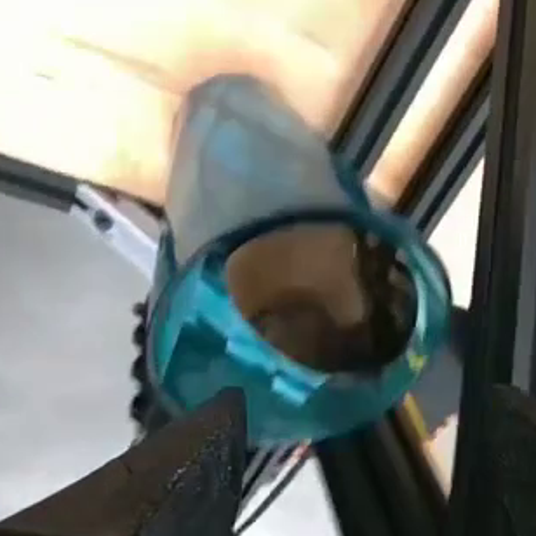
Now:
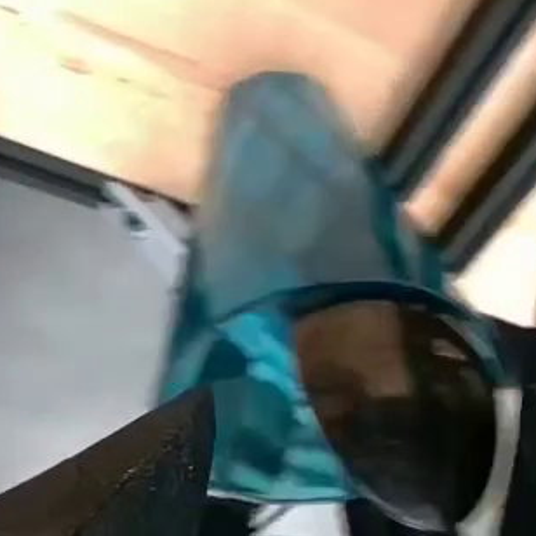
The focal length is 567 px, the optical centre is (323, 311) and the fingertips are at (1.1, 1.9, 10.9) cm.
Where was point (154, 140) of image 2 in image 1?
[120, 141]
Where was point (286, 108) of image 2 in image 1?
[244, 99]
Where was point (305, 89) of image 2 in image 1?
[259, 85]
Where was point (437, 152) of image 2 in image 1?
[382, 142]
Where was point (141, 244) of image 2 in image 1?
[112, 241]
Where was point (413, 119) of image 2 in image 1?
[358, 112]
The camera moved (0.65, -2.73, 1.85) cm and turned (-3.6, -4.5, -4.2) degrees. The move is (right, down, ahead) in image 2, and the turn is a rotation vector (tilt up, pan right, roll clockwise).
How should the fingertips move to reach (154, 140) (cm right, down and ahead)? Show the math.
Same point in image 1: (120, 141)
Lens distortion: small
With the camera's turn undone = (120, 141) rotated by (3.6, 4.5, 4.2) degrees = (179, 93)
Parallax in y = 93 - 140 = -47 px
Pixels from centre = 93 - 311 = -218 px
Depth = (focal length * move down - pixels from centre * move ahead) / parallax = (567 * (-2.73) - (-218) * 1.85) / (-47) = (-1547.91 - (-403.3)) / (-47) = -1144.61 / (-47) = 24.4 cm
Right of the camera = (x - centre x) * depth / focal length = (154 - 323) * 24.4 / 567 = -7.3 cm
Down from the camera = (y - centre y) * depth / focal length = (140 - 311) * 24.4 / 567 = -7.4 cm
Offset = (right, down, depth) - fingertips = (-7.3, -7.4, 24.4) - (1.1, 1.9, 10.9) = (-8.4, -9.3, 13.5) cm
Would the fingertips close on that exact spot? no
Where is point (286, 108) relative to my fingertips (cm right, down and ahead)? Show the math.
Same point in image 1: (244, 99)
Lens distortion: small
With the camera's turn undone = (244, 99) rotated by (3.6, 4.5, 4.2) degrees = (305, 55)
Parallax in y = 55 - 108 = -53 px
Pixels from centre = 55 - 311 = -256 px
Depth = (focal length * move down - pixels from centre * move ahead) / parallax = (567 * (-2.73) - (-256) * 1.85) / (-53) = (-1547.91 - (-473.6)) / (-53) = -1074.31 / (-53) = 20.3 cm
Right of the camera = (x - centre x) * depth / focal length = (286 - 323) * 20.3 / 567 = -1.3 cm
Down from the camera = (y - centre y) * depth / focal length = (108 - 311) * 20.3 / 567 = -7.3 cm
Offset = (right, down, depth) - fingertips = (-1.3, -7.3, 20.3) - (1.1, 1.9, 10.9) = (-2.4, -9.2, 9.4) cm
Would the fingertips close on that exact spot? no
